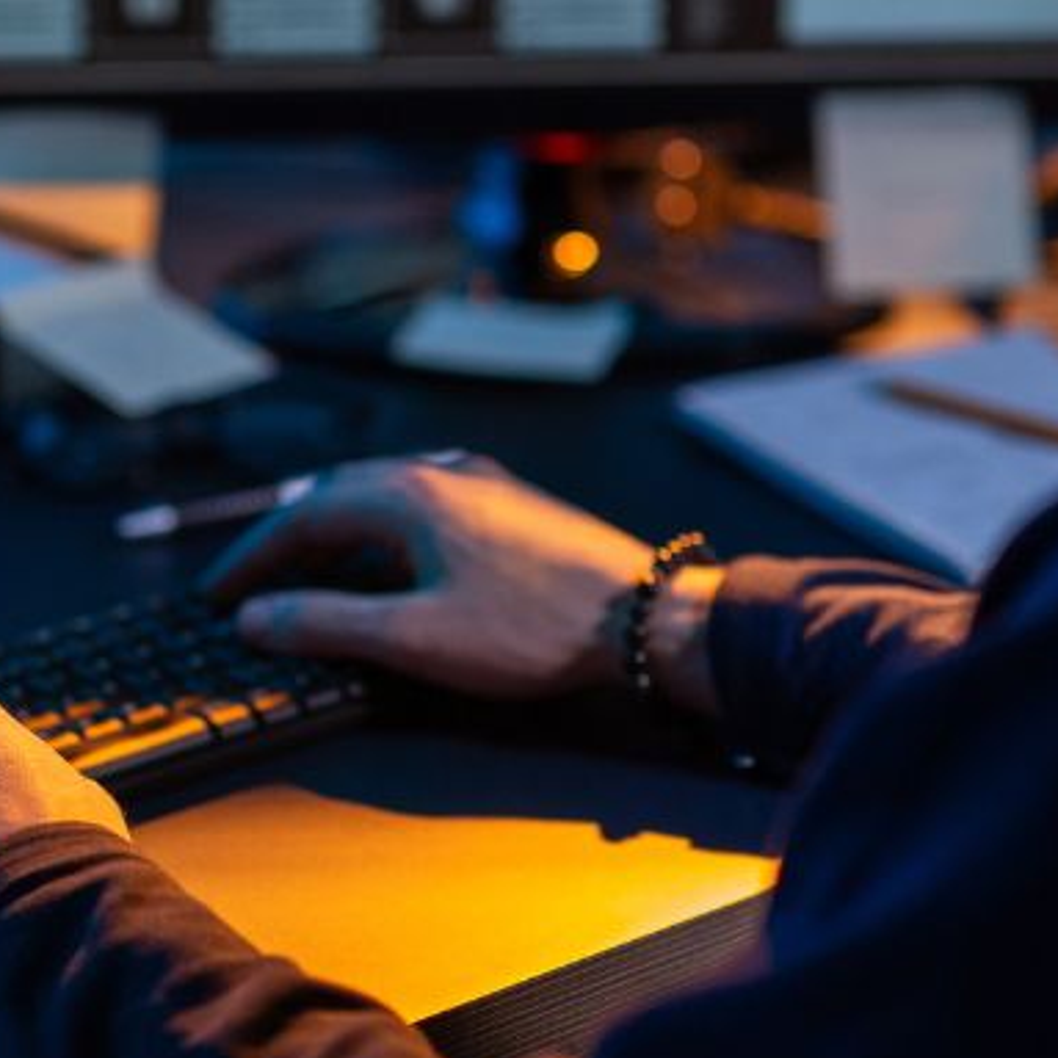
In person, which is bigger, the monitor stand @ (573, 249) or the pen @ (238, 504)?
=> the monitor stand
In three-dimensional space, how far apart are the mechanical keyboard @ (51, 680) and the notebook @ (921, 448), in feet?
=> 1.4 feet
Is the notebook @ (921, 448) or the mechanical keyboard @ (51, 680) the nearer one?
=> the mechanical keyboard
